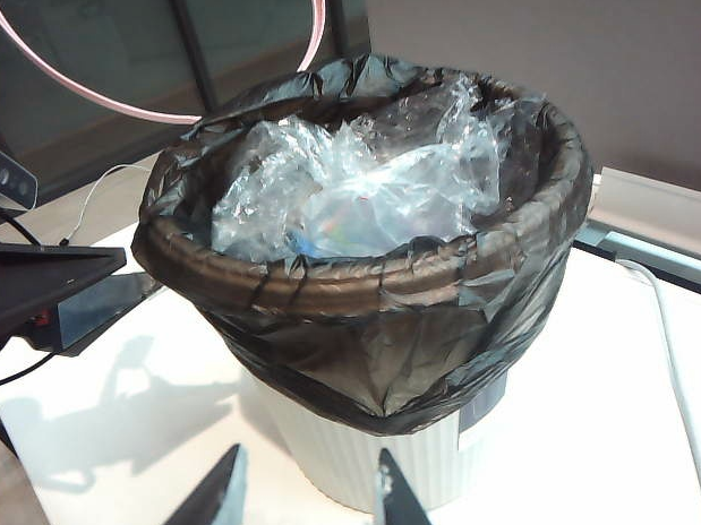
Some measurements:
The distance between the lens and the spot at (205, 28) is 2859 mm.
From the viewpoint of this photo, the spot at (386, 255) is 219 mm away.
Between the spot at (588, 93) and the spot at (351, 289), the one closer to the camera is the spot at (351, 289).
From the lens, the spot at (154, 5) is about 2647 mm away.
